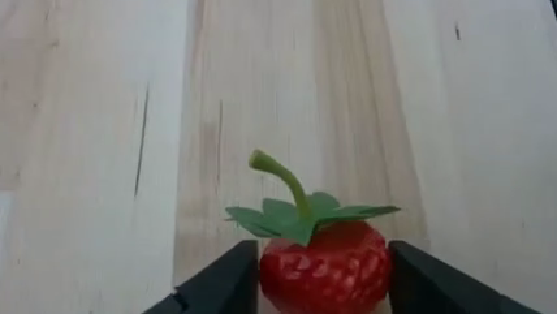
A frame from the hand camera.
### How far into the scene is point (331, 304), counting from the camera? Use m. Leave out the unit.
0.091

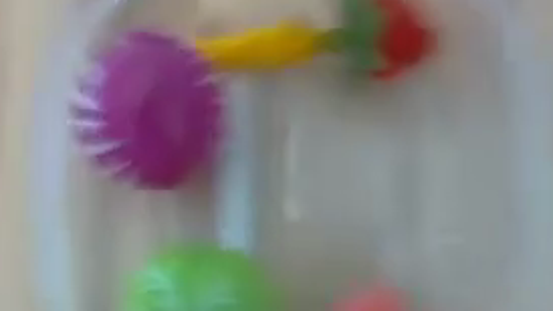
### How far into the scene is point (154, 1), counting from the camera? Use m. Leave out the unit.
0.292

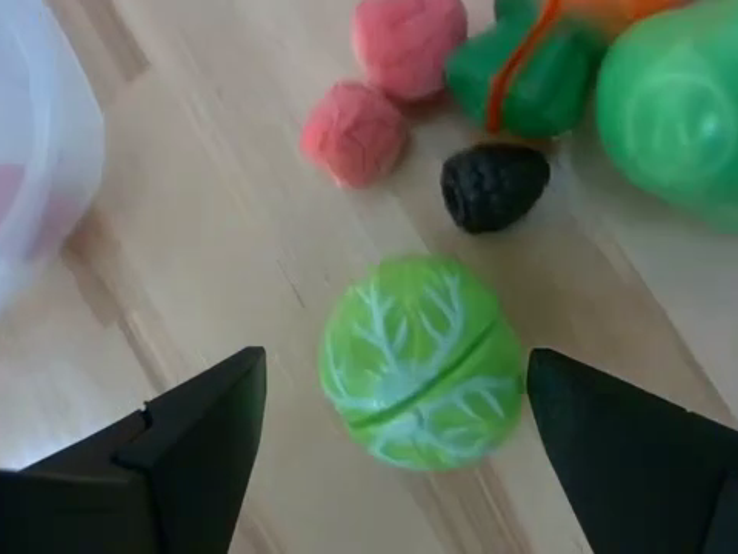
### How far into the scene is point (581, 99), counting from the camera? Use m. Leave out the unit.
0.111

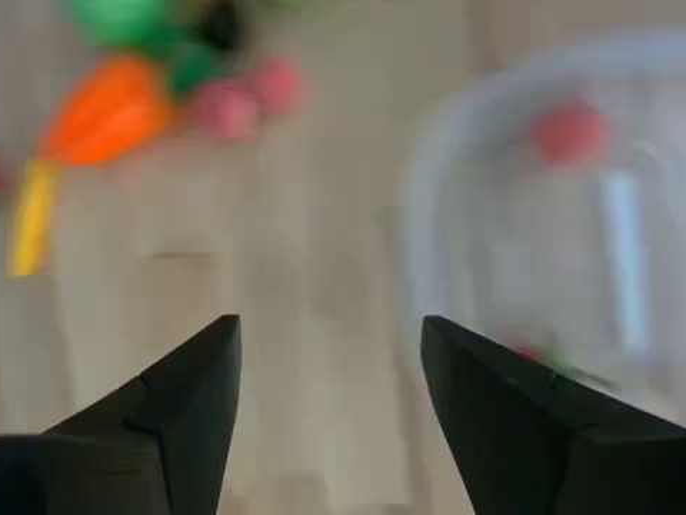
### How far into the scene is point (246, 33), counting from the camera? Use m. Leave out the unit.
0.234

